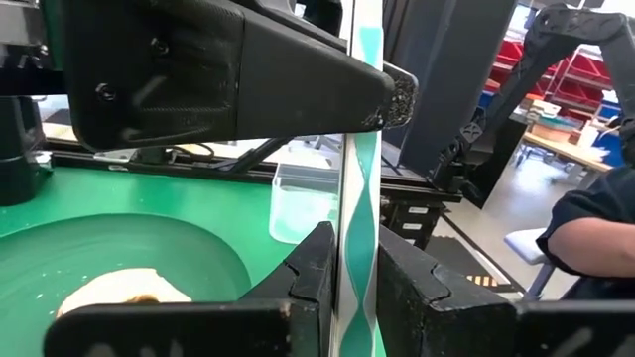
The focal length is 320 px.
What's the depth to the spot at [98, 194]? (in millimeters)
462 mm
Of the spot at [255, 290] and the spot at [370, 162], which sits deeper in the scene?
the spot at [370, 162]
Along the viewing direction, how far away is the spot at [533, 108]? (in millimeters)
3169 mm
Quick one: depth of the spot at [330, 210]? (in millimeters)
438 mm
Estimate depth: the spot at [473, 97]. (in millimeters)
2581 mm
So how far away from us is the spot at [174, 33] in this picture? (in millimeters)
77 mm
